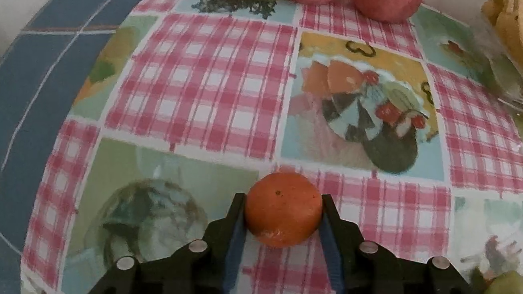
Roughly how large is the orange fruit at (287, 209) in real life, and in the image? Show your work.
True span ≈ 3.2 cm
Edges: (244, 209), (322, 209)
Apparent span = 322 - 244 = 78 px
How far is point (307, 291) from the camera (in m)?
0.110
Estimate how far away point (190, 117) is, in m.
0.148
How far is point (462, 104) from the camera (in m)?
0.174
